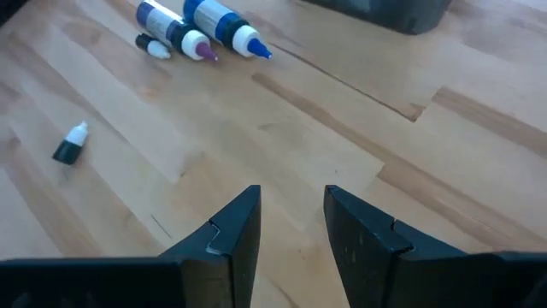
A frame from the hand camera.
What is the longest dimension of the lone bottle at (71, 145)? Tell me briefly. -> around 0.05 m
